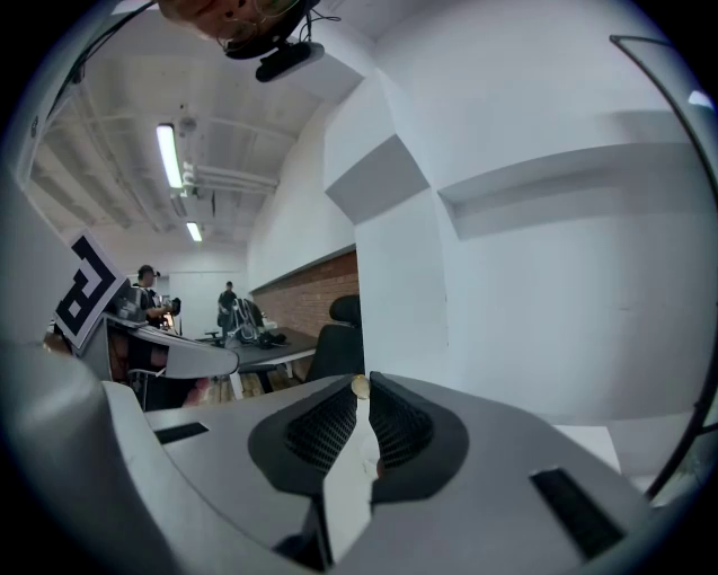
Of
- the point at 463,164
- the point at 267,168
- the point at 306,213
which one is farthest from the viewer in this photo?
the point at 267,168

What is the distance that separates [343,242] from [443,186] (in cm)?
51.7

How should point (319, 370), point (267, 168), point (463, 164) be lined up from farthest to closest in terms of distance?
1. point (267, 168)
2. point (319, 370)
3. point (463, 164)

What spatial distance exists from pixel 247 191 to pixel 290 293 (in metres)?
1.368

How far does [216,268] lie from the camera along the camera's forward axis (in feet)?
9.315

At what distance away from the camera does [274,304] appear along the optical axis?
184.0 cm

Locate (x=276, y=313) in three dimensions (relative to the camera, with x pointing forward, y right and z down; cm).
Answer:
(181.3, -92.8, 29.7)

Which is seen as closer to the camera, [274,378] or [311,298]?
[311,298]

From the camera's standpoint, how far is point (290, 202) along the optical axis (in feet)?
4.264

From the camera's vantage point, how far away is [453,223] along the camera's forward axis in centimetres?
45.4

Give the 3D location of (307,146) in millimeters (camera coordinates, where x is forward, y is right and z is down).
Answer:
(1136, -424, -1153)

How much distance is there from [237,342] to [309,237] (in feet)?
3.183

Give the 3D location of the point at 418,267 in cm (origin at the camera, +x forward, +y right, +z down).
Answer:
(46.6, 16.9, -5.6)

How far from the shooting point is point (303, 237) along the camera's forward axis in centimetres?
111.0

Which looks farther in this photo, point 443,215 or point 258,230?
point 258,230

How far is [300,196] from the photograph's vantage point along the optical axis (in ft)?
3.809

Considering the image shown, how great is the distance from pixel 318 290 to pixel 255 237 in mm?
1847

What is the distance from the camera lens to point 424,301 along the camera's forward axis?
1.504ft

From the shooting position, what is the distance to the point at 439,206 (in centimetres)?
42.5

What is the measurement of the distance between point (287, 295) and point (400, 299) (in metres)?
1.282

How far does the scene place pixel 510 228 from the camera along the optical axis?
13.49 inches

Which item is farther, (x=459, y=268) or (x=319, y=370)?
(x=319, y=370)

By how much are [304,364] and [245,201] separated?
233.0 centimetres
